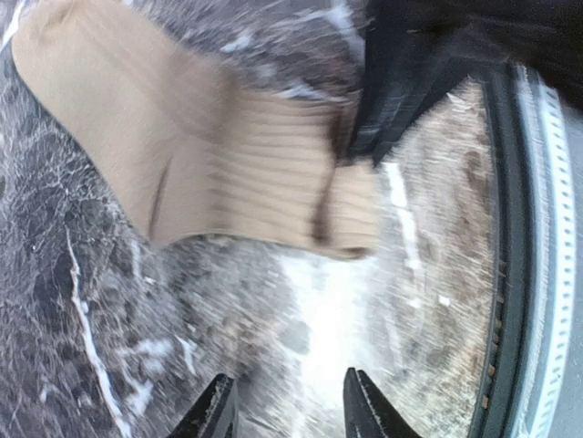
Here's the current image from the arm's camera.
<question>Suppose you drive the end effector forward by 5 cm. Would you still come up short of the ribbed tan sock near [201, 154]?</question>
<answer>yes</answer>
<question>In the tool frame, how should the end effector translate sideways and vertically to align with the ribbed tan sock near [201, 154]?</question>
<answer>Move 4.1 cm to the left and 5.8 cm up.</answer>
